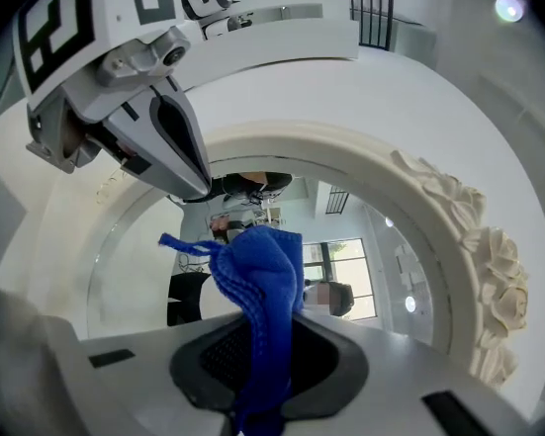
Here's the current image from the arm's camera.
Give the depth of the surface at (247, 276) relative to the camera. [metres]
0.090 m

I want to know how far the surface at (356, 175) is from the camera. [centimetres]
15.4 cm

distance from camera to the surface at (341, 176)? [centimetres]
17.0 cm

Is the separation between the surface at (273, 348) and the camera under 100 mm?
yes

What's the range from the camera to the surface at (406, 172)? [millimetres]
114 mm

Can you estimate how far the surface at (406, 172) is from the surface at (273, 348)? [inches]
7.2 in

